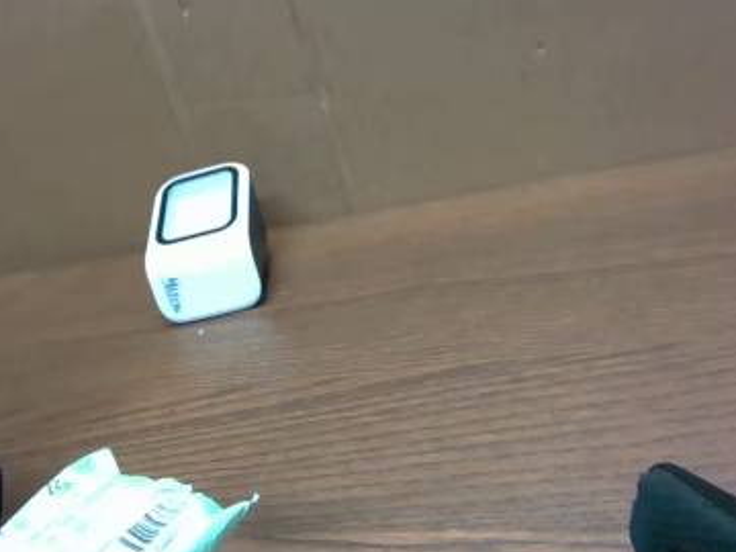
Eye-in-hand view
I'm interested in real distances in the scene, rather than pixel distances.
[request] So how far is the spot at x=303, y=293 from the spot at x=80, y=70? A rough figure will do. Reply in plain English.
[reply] Estimated: 32 cm.
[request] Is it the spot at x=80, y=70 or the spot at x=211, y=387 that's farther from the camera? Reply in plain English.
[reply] It would be the spot at x=80, y=70.
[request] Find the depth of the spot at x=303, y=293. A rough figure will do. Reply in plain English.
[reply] About 54 cm.
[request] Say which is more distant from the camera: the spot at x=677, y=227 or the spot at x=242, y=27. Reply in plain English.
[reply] Farther: the spot at x=242, y=27
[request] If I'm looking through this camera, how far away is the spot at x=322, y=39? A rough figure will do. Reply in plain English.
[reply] Around 57 cm.
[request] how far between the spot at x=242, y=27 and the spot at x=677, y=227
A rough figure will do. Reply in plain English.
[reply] Close to 39 cm.
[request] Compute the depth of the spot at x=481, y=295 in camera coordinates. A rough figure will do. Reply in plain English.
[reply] Somewhere near 47 cm.
